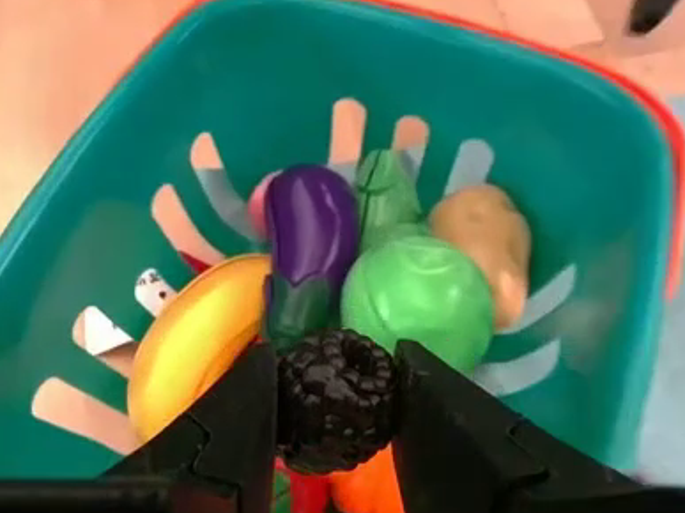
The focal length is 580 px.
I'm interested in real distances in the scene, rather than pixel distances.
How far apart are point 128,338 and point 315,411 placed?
5.40 inches

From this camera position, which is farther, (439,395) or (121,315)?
(121,315)

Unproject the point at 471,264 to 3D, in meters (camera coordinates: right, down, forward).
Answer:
(0.040, 0.003, 0.187)

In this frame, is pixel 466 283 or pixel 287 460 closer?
pixel 287 460

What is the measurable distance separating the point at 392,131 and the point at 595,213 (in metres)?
0.09

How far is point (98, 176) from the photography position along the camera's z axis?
17.0 cm

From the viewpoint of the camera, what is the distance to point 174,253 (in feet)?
0.72

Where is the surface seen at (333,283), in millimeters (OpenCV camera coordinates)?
(-4, 10, 206)

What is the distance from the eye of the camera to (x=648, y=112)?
17.8cm

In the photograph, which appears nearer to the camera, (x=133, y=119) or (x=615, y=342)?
(x=615, y=342)

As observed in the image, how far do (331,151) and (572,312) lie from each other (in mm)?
120

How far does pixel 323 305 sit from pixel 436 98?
8.7cm

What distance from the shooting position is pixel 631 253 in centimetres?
15.7

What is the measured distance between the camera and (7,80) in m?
0.30

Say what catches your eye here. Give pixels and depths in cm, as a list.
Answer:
- small dark bumpy berry (333, 400): 9.1 cm

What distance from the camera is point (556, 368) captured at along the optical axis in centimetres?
17.7

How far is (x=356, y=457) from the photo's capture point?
3.71 inches

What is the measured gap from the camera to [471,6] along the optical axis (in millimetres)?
329
